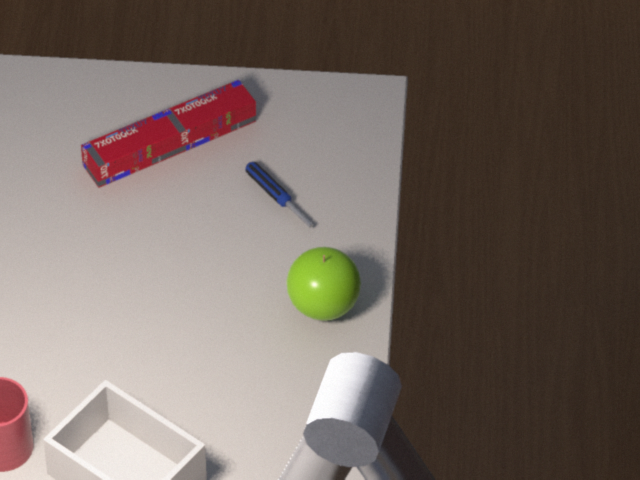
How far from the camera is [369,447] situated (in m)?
2.502

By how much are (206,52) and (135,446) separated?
1.746m

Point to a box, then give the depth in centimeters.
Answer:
(168, 133), 322.3 centimeters

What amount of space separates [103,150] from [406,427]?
1.079 metres

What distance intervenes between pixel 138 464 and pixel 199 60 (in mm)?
1750

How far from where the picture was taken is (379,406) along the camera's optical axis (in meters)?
2.508

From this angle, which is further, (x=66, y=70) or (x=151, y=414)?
(x=66, y=70)

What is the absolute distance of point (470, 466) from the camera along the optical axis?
409.4cm

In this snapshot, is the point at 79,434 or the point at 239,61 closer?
the point at 79,434

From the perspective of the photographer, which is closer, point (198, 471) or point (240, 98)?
point (198, 471)

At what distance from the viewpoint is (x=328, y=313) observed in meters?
3.054

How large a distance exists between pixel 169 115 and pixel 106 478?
53.9 centimetres

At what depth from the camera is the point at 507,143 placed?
4510 mm

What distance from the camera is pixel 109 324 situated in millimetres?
3087

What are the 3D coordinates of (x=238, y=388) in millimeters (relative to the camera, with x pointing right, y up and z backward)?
(-89, -162, -3031)

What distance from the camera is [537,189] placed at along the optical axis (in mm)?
4446

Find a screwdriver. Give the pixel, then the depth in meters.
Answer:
(274,189), 3.195 meters

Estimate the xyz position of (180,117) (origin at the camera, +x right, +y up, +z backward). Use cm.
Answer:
(-16.3, 14.3, -323.9)

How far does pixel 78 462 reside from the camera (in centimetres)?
288.9
